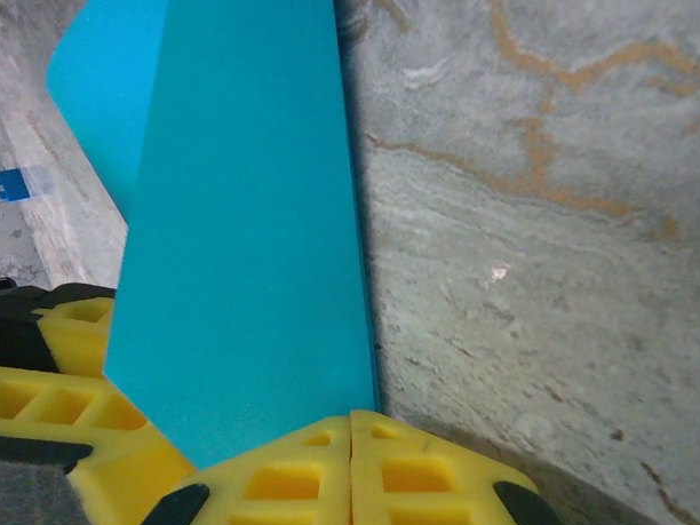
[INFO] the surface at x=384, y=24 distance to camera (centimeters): 6.9
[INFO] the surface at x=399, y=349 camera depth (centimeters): 9.3
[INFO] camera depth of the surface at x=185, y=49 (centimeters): 7.6
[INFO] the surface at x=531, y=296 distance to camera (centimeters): 6.6
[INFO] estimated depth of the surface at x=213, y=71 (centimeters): 7.6
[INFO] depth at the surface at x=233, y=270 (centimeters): 8.2
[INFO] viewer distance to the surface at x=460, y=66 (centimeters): 6.2
